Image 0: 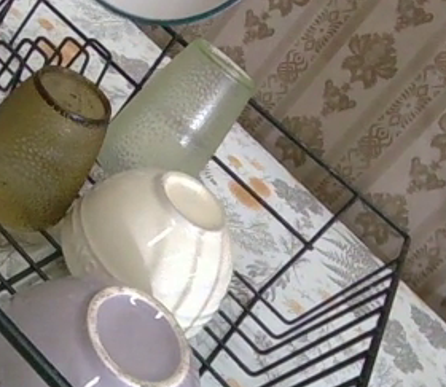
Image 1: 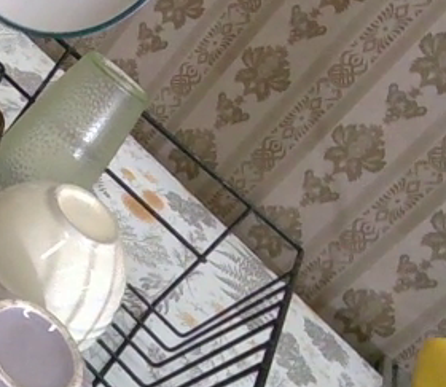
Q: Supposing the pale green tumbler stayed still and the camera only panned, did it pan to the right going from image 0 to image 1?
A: yes
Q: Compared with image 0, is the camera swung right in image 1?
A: yes
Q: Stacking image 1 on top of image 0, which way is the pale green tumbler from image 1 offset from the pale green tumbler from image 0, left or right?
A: left
